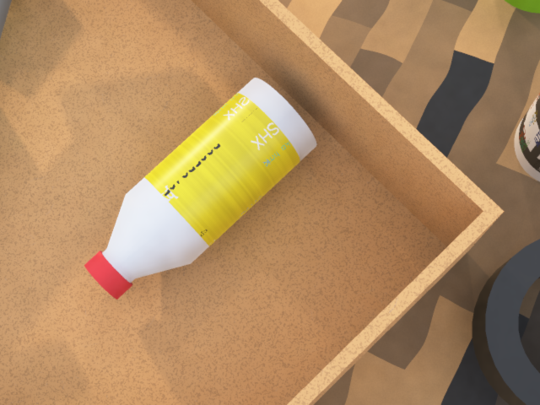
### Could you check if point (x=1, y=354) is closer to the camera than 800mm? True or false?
True

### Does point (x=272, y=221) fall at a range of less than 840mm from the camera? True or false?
True

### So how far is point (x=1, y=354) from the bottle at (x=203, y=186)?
180mm

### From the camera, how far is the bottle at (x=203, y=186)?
493mm

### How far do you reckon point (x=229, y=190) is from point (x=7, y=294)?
173mm

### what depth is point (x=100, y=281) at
499mm

